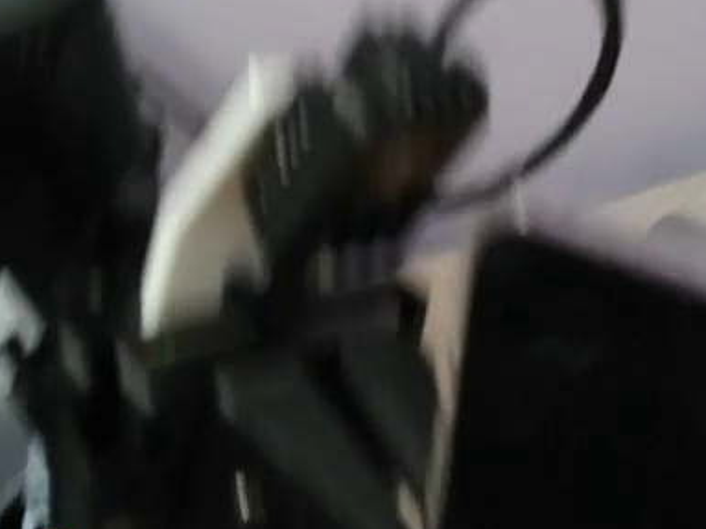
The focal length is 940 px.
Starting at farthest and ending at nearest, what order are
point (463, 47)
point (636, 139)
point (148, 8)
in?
1. point (636, 139)
2. point (463, 47)
3. point (148, 8)

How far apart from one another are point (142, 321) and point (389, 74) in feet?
0.303

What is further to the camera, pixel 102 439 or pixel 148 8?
pixel 148 8

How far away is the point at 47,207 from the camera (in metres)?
0.241

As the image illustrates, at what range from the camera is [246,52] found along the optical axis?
69.0cm

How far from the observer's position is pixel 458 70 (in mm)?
171

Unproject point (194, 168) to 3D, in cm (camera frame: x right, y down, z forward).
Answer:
(-3.3, -2.0, 19.4)

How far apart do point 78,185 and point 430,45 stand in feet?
0.364

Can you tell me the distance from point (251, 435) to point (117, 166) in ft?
0.307

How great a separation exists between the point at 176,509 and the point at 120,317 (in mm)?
50

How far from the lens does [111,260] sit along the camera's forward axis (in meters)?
0.250

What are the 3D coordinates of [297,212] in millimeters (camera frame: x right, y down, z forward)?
(-10, -10, 176)

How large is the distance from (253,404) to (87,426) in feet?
0.113

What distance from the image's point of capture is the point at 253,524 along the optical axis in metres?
0.203

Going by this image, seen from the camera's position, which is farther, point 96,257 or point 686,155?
point 686,155

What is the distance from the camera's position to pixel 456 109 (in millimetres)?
170

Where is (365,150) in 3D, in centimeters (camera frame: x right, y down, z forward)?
(0.2, -2.0, 16.4)

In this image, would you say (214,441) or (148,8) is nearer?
(214,441)

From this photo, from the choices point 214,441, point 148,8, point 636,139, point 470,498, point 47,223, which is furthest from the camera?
point 636,139

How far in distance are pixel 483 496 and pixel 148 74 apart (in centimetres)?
57.3

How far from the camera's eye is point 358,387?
0.677 feet

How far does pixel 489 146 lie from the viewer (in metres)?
0.767

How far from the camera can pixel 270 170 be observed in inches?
7.03
